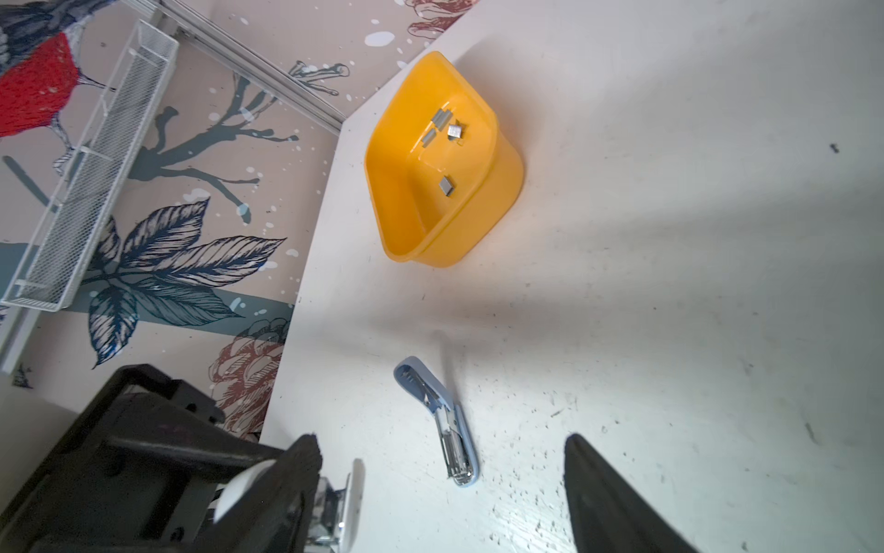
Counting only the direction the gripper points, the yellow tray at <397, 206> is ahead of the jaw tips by 32.9 cm.
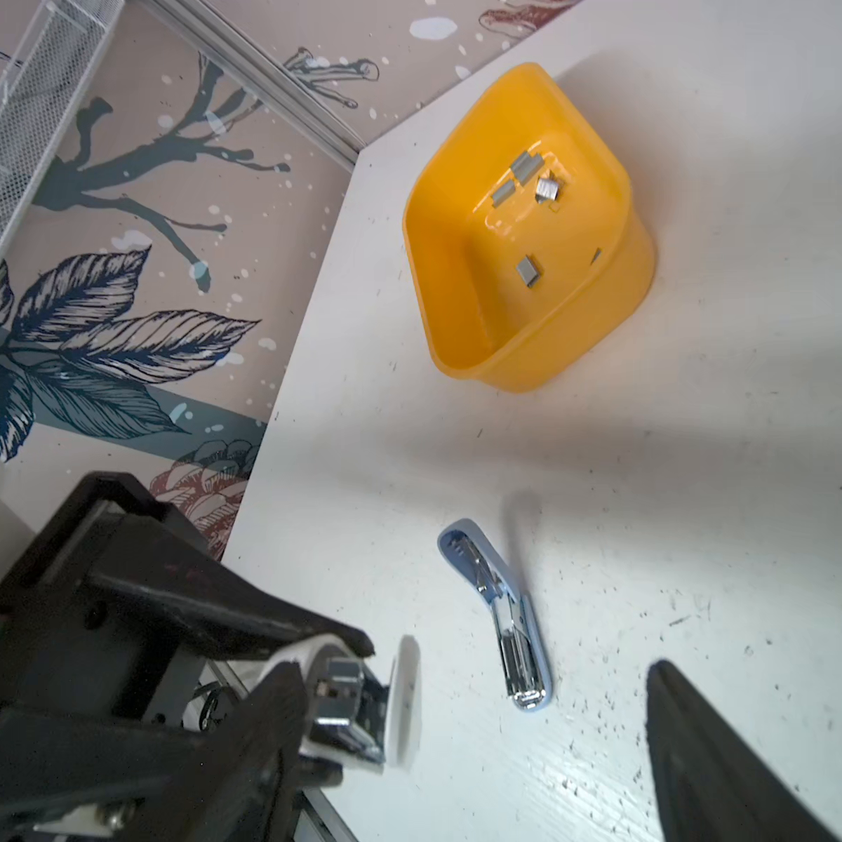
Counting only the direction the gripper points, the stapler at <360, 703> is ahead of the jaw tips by 1.6 cm.
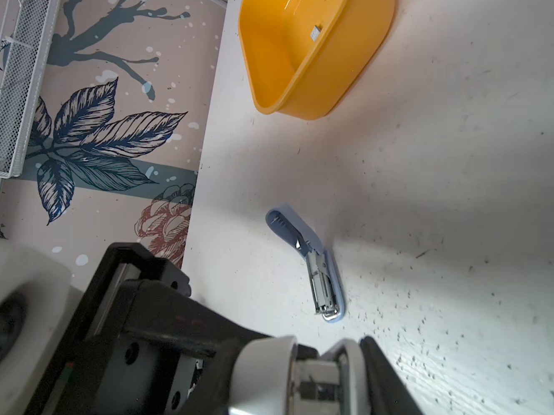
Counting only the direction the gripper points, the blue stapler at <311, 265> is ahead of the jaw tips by 14.3 cm.
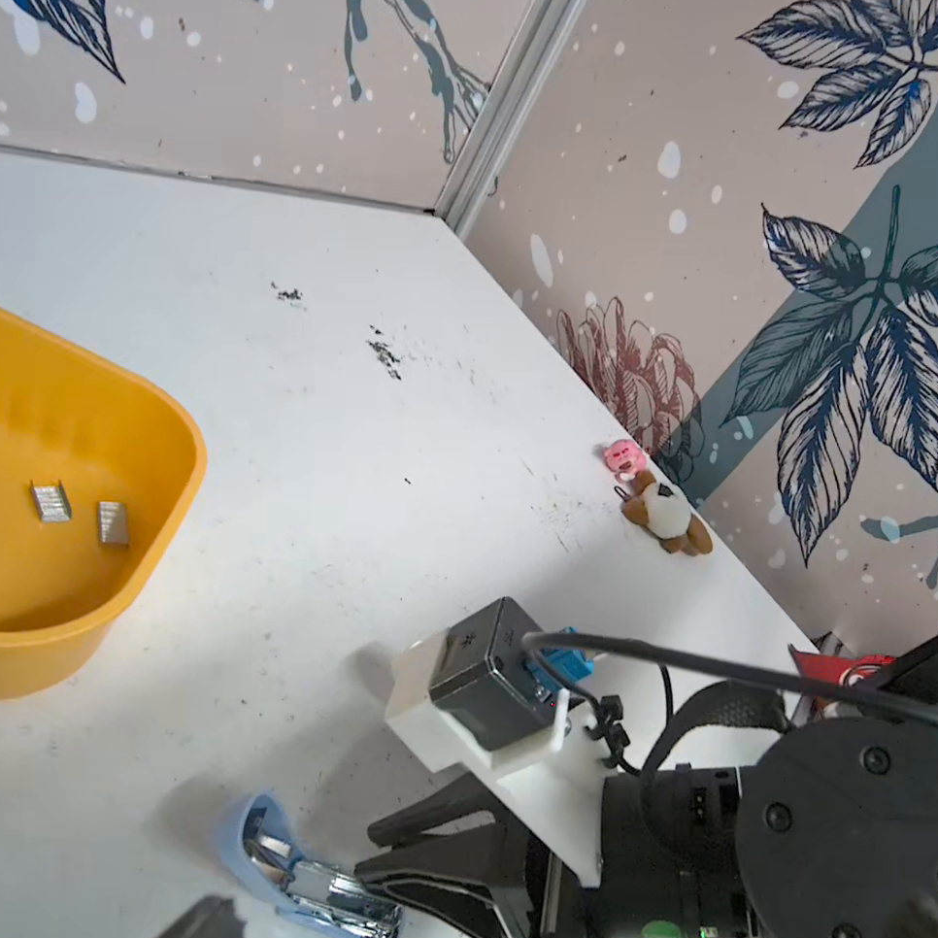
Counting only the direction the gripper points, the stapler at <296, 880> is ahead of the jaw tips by 14.0 cm.
